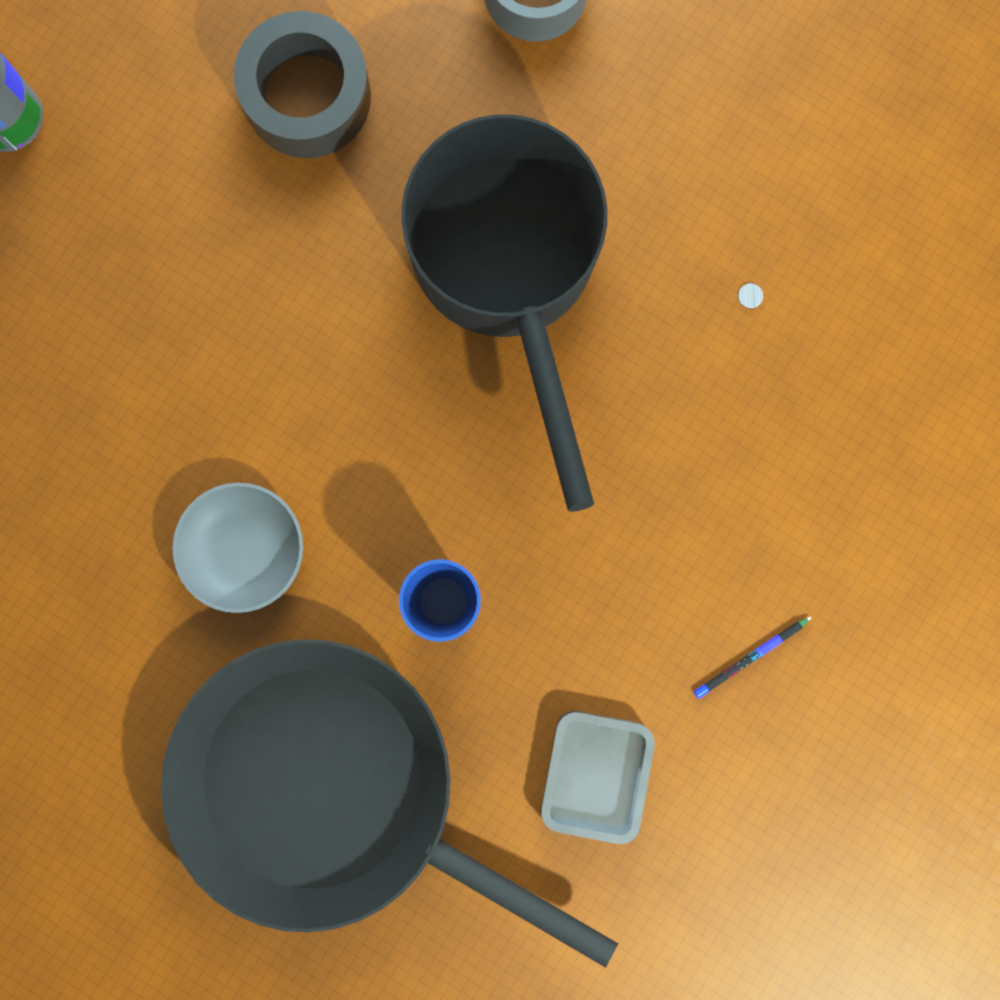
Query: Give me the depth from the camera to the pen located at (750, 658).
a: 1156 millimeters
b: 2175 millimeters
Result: a
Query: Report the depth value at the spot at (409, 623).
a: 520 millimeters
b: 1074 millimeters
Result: b
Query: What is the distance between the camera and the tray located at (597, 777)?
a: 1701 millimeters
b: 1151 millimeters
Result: b
